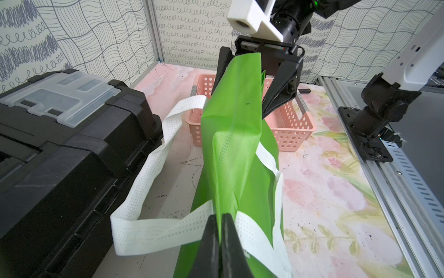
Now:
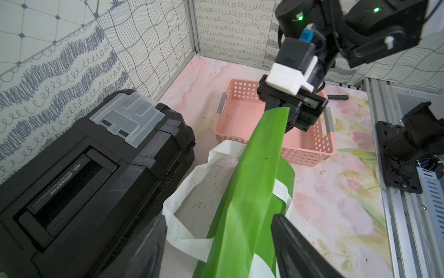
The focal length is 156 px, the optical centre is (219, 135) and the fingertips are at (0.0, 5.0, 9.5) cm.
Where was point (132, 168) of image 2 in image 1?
[65, 153]
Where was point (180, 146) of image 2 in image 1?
[144, 133]
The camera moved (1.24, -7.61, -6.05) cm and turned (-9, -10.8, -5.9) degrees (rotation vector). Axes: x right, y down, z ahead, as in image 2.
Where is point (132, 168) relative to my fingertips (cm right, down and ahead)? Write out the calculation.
Same point in image 1: (65, 153)
Lens distortion: small
Without the rotation = (65, 153) rotated by (9, 10.8, 5.9) degrees = (115, 115)
Disparity in y = 115 - 168 = -53 px
Pixels from centre = 115 - 135 = -20 px
Depth = (focal length * move down - pixels from centre * move ahead) / disparity = (156 * (-7.61) - (-20) * (-6.05)) / (-53) = (-1187.16 - 121) / (-53) = -1308.16 / (-53) = 24.7 cm
Right of the camera: about -13.8 cm
Down from the camera: about 5.0 cm
Offset = (right, down, depth) - fingertips = (-13.8, 5.0, 24.7) - (0.0, 5.0, 9.5) = (-13.8, 0.0, 15.2) cm
Between the fingers? no
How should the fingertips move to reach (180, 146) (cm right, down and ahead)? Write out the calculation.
Same point in image 1: (144, 133)
Lens distortion: small
Without the rotation = (144, 133) rotated by (9, 10.8, 5.9) degrees = (178, 103)
Disparity in y = 103 - 146 = -43 px
Pixels from centre = 103 - 135 = -32 px
Depth = (focal length * move down - pixels from centre * move ahead) / disparity = (156 * (-7.61) - (-32) * (-6.05)) / (-43) = (-1187.16 - 193.6) / (-43) = -1380.76 / (-43) = 32.1 cm
Right of the camera = (x - centre x) * depth / focal length = (180 - 219) * 32.1 / 156 = -8.0 cm
Down from the camera = (y - centre y) * depth / focal length = (146 - 135) * 32.1 / 156 = 2.3 cm
Offset = (right, down, depth) - fingertips = (-8.0, 2.3, 32.1) - (0.0, 5.0, 9.5) = (-8.0, -2.7, 22.6) cm
Between the fingers? no
